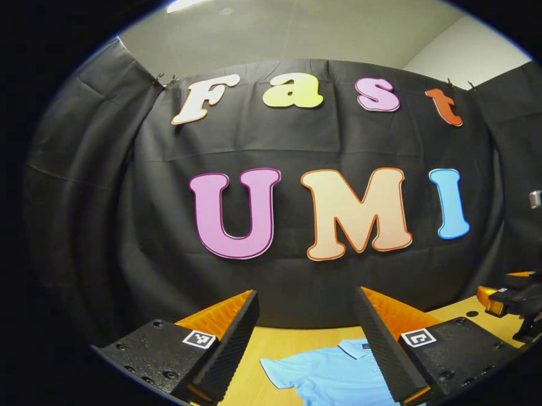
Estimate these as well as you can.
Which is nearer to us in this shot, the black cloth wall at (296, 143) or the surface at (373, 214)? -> The surface at (373, 214) is closer.
